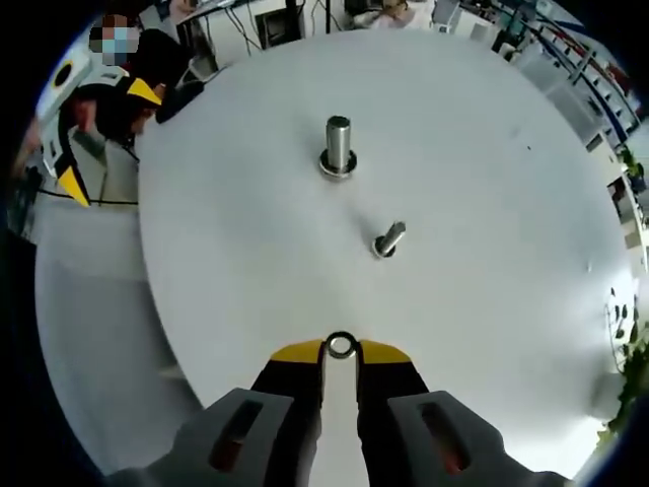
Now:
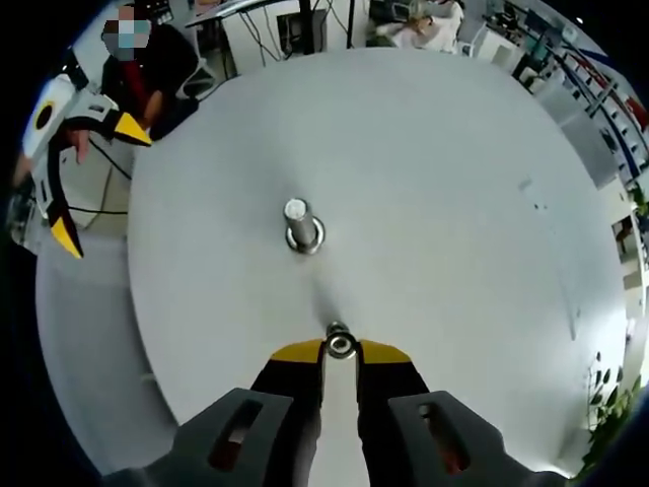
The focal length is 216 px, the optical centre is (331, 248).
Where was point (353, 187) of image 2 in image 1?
[365, 132]
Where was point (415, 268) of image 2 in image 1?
[433, 191]
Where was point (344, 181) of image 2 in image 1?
[356, 128]
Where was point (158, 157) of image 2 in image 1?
[165, 138]
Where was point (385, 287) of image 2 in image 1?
[412, 208]
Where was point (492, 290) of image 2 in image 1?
[503, 212]
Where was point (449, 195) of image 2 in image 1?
[448, 136]
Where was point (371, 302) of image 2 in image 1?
[402, 222]
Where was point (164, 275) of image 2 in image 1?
[182, 234]
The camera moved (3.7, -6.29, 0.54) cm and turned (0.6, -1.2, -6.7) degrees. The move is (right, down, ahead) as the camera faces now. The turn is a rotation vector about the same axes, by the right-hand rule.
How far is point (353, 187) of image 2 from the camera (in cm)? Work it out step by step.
Same point in image 1: (365, 132)
Lens distortion: too large to triangulate
Depth ≈ 21.9 cm
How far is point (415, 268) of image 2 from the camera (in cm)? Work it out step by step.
Same point in image 1: (433, 191)
Lens distortion: too large to triangulate
Depth ≈ 19.4 cm
